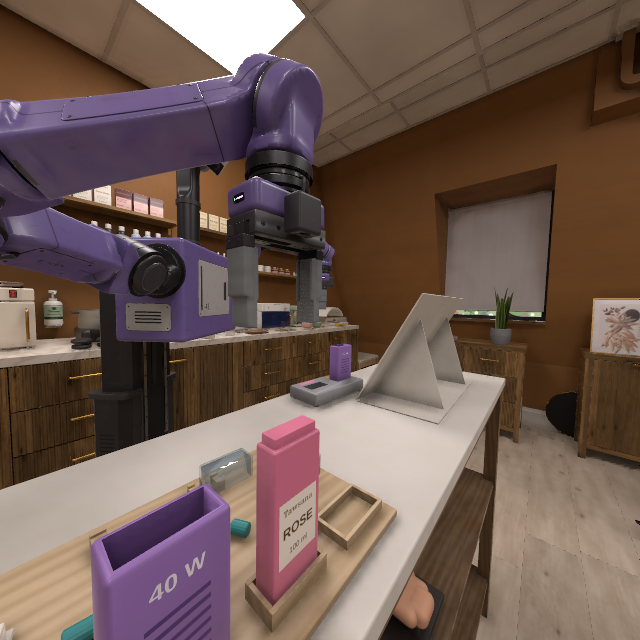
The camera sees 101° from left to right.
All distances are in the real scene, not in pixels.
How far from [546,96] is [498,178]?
1.668 feet

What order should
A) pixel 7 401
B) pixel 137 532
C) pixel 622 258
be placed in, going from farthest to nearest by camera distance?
pixel 622 258
pixel 7 401
pixel 137 532

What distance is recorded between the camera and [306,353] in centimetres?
219.6

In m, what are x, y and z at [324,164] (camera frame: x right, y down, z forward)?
(0.051, -1.752, 2.950)

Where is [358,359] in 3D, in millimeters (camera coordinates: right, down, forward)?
(424, 435, 2881)

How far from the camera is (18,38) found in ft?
4.29

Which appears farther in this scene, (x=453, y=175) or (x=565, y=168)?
(x=453, y=175)

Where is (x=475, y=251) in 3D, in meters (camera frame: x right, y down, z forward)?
(1.525, -0.672, 2.568)

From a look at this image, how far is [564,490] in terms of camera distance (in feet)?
5.11

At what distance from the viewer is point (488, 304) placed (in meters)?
2.51

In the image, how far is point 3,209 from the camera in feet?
0.79

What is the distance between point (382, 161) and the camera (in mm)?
2564

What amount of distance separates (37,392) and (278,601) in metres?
1.36

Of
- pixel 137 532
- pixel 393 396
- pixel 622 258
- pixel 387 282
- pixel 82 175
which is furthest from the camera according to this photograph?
pixel 387 282

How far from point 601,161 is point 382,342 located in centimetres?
234.4

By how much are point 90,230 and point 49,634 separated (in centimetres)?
44.0

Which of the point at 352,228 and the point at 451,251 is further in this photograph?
the point at 352,228

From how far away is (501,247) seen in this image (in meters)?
2.43

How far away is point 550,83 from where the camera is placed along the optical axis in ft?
5.71

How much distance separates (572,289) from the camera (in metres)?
2.04

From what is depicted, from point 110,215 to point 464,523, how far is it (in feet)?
7.40

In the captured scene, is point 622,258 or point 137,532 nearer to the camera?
point 137,532

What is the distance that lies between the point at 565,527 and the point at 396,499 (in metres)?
1.69
